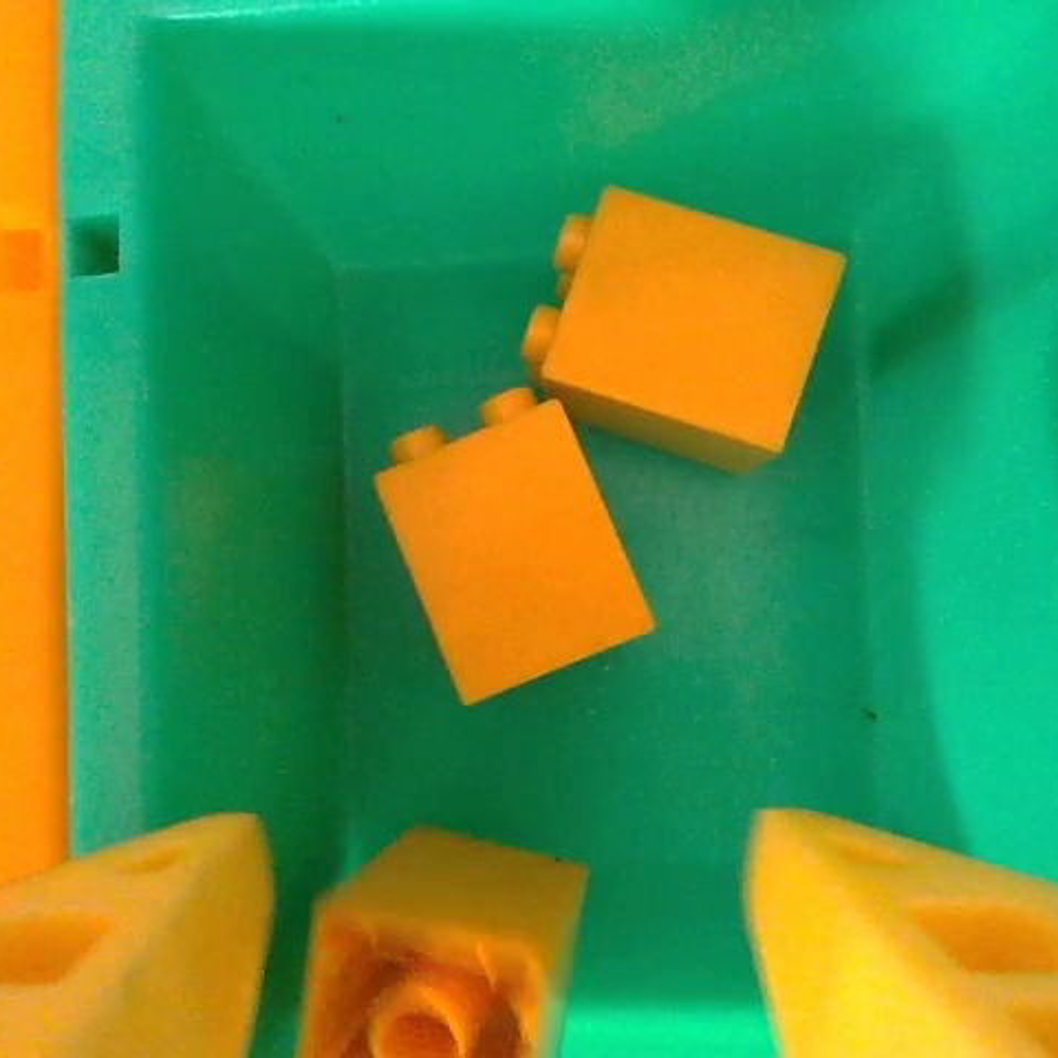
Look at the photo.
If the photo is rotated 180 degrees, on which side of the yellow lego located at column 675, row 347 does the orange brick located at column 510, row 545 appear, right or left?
Right
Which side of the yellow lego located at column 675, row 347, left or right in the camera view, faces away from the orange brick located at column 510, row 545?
Right
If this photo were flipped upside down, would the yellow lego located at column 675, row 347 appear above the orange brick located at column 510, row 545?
No
